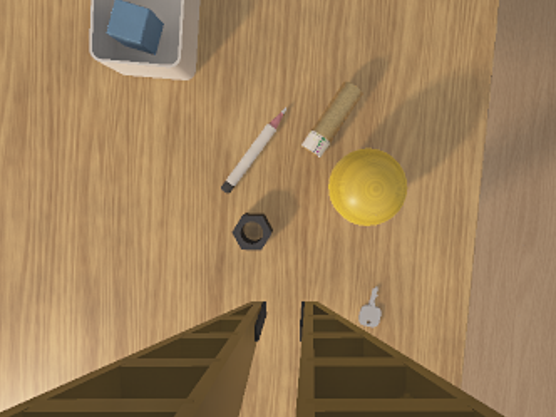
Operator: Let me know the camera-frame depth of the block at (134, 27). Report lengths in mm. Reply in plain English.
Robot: Estimated at 277 millimeters.
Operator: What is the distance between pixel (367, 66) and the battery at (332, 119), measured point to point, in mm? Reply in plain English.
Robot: It comes to 67 millimeters.
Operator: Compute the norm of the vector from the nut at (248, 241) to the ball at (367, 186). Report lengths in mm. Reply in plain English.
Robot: It's about 127 millimeters.
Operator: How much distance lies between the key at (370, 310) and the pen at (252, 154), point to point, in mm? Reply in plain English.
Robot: I get 190 millimeters.
